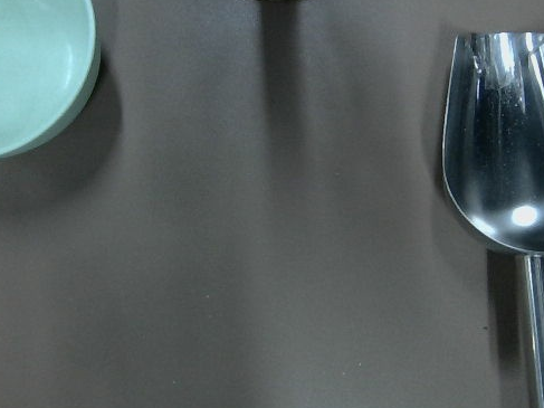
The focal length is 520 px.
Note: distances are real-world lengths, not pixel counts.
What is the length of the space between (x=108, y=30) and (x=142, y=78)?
3.9 cm

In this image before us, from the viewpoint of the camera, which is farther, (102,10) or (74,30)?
(102,10)

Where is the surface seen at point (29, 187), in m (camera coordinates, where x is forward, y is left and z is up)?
(0.329, 0.152, 0.011)

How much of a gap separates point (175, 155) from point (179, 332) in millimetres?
109

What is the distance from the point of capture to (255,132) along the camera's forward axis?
328 millimetres

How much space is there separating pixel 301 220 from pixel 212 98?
0.096m

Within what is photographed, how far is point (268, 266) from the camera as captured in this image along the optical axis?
1.052 feet

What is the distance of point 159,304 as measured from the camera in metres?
0.321

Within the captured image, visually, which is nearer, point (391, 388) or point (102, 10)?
point (391, 388)

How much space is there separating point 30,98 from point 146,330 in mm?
161

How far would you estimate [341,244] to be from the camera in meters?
0.320

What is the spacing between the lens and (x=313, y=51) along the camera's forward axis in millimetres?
331

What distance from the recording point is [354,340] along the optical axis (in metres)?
0.316

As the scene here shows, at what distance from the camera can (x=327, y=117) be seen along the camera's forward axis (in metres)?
0.327

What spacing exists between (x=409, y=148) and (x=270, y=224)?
0.329ft

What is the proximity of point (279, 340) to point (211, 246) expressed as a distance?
0.071 meters

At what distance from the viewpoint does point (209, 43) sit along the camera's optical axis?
1.093 feet

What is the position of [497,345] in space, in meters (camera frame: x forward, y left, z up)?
(0.313, -0.138, -0.087)

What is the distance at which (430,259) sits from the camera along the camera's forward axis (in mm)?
318

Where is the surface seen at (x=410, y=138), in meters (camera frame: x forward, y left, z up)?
(0.325, -0.088, 0.042)
